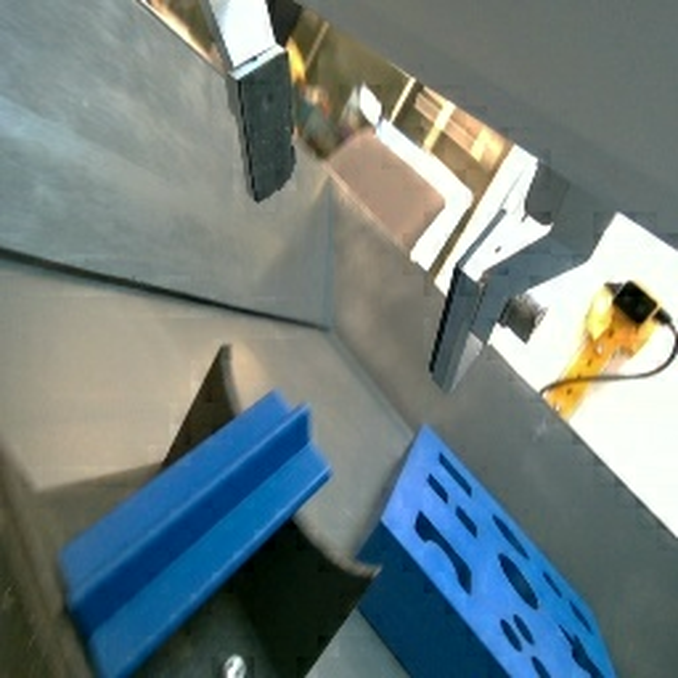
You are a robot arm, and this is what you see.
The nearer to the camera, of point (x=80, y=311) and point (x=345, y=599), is point (x=345, y=599).
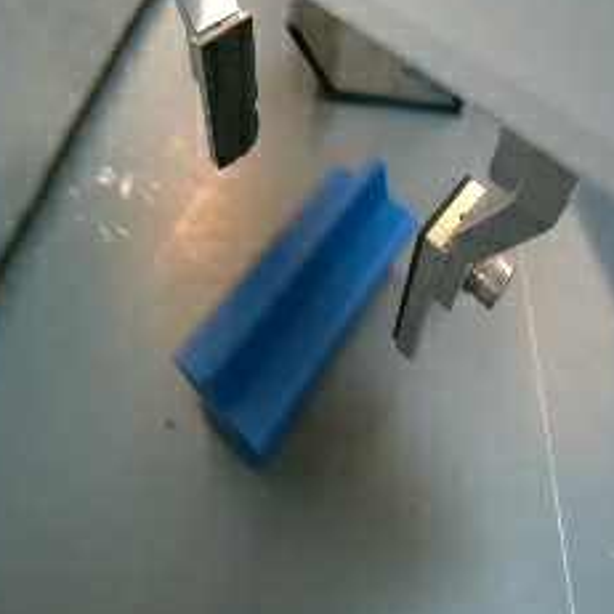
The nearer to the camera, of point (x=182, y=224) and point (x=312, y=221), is point (x=312, y=221).
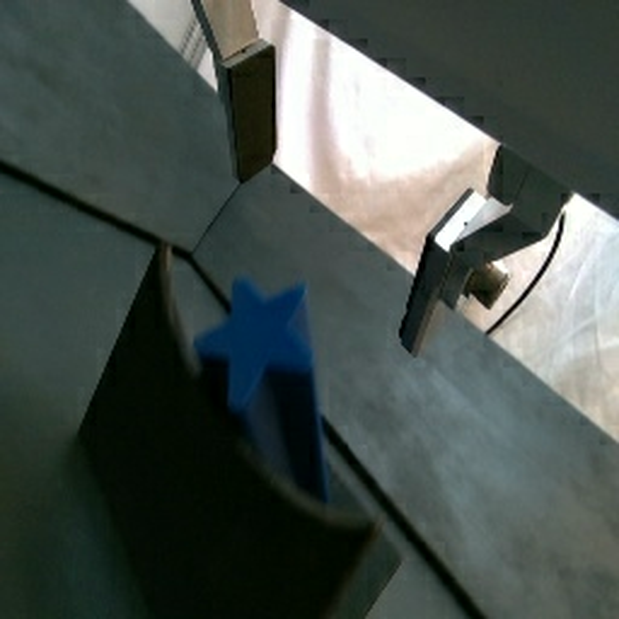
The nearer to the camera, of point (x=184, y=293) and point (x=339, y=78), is point (x=184, y=293).
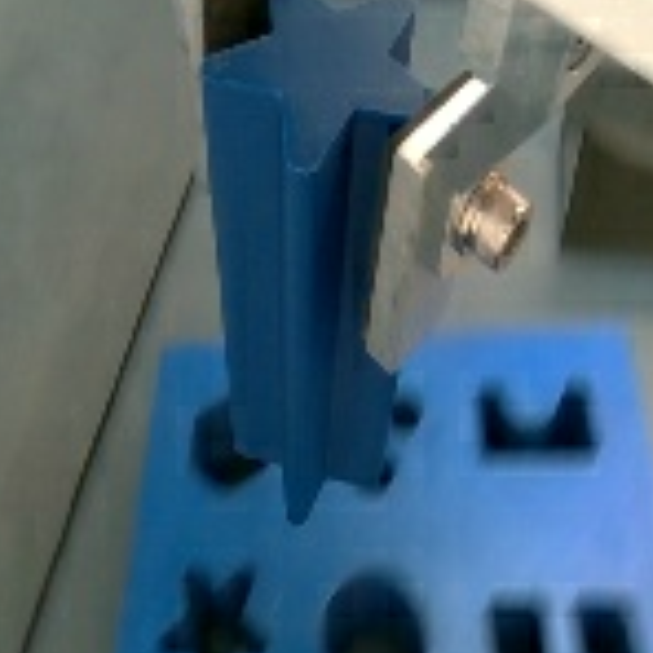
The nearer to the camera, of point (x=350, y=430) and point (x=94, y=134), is point (x=350, y=430).
